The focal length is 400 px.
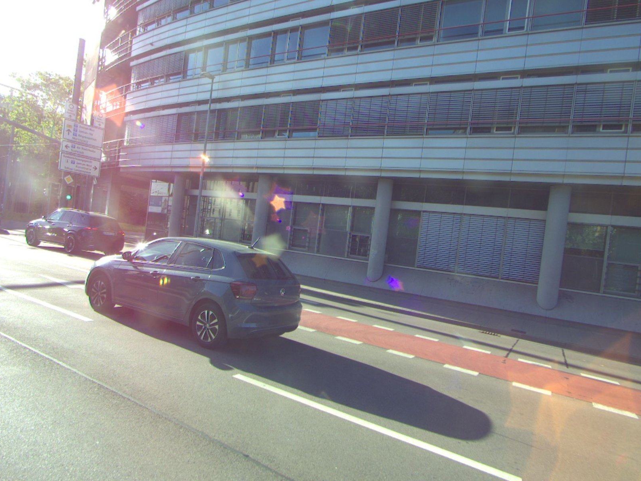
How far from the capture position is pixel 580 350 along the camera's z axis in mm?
9754

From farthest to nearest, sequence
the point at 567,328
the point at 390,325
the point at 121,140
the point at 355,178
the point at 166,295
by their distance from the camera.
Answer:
the point at 121,140, the point at 355,178, the point at 567,328, the point at 390,325, the point at 166,295

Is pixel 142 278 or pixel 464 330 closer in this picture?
pixel 142 278

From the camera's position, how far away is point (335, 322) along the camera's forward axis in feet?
29.3

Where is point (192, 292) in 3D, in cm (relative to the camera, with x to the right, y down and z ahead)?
(-182, 72, 559)

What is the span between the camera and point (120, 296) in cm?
637

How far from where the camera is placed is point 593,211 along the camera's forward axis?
13105mm

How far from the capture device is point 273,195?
18.8 meters

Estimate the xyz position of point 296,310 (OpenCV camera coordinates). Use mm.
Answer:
(-366, 1005, 5900)

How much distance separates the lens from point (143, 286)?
6077 millimetres

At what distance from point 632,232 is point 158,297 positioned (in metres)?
14.4

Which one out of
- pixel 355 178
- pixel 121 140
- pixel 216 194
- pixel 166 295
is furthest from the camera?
pixel 121 140

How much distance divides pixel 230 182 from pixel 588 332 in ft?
53.7

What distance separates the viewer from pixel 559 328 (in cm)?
1195

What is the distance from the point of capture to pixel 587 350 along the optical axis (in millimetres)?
9685

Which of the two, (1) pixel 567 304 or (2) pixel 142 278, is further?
(1) pixel 567 304

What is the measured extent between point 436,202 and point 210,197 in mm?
11898

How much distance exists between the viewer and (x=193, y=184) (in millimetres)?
22035

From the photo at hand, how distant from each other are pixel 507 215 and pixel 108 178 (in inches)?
1041

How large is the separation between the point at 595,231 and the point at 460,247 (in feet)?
13.9

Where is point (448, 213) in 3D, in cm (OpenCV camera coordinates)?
(483, -97, 1498)

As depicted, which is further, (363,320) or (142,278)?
(363,320)

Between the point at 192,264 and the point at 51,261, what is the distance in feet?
31.3
